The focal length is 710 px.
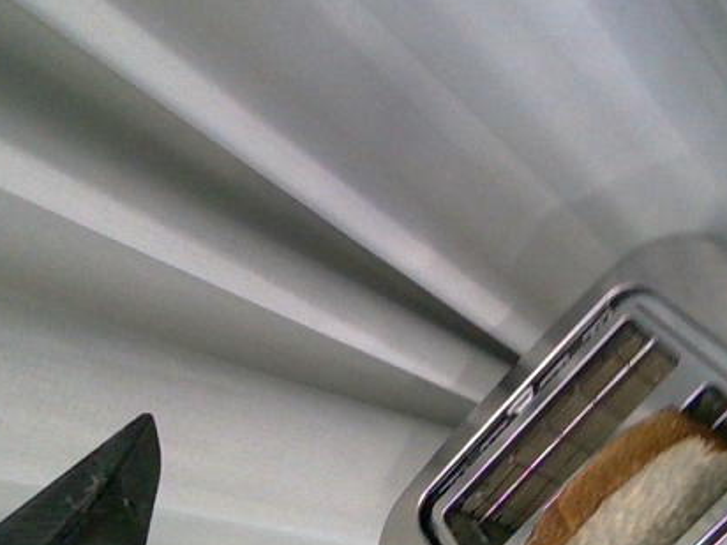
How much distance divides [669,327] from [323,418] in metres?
0.195

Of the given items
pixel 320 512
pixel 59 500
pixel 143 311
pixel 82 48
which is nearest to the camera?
pixel 59 500

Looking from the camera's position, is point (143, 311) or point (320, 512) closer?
point (143, 311)

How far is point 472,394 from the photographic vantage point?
1.425ft

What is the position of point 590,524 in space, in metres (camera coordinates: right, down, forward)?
(0.089, 0.099, 0.272)

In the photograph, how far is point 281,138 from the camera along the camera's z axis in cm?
31.5

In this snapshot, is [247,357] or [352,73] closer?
[352,73]

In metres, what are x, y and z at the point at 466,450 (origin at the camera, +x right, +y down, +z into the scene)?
(0.053, 0.092, 0.359)

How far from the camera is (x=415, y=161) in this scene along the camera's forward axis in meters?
0.384

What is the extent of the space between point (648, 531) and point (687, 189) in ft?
0.778

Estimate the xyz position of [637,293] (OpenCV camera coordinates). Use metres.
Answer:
(0.131, 0.010, 0.333)

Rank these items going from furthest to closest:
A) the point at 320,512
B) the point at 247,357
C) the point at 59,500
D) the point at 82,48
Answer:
the point at 320,512 > the point at 247,357 > the point at 82,48 > the point at 59,500

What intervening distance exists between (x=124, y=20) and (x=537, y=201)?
10.51 inches

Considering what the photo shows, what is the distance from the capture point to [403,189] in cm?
37.5

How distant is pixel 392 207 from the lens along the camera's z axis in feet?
1.199

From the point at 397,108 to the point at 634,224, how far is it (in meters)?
0.188

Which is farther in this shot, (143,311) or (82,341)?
(143,311)

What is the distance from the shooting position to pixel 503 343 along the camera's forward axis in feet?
1.443

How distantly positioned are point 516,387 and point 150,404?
18.2 centimetres

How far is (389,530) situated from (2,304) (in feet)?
0.724

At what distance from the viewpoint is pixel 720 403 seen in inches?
11.14

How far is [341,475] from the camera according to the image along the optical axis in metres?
0.416

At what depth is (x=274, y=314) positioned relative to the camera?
1.246 feet
